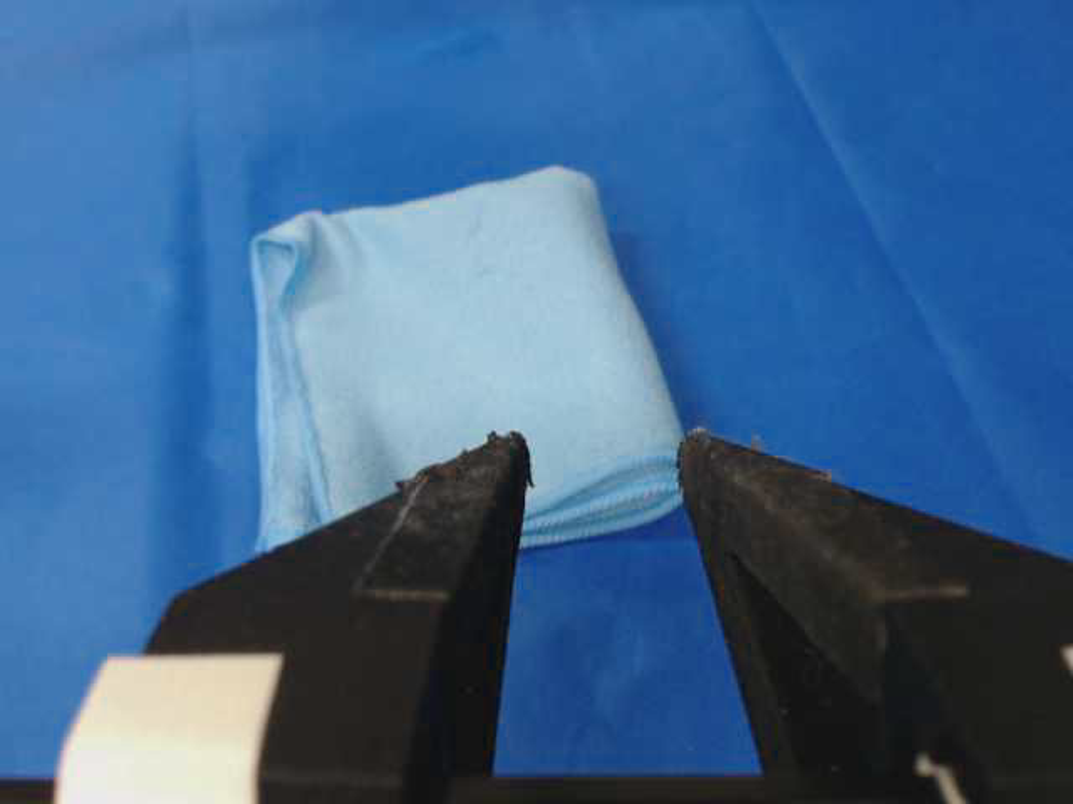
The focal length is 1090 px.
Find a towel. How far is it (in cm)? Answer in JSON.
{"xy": [448, 344], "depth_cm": 38.9}
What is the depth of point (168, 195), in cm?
46.1
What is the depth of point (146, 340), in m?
0.41
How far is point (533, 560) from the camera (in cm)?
35.2
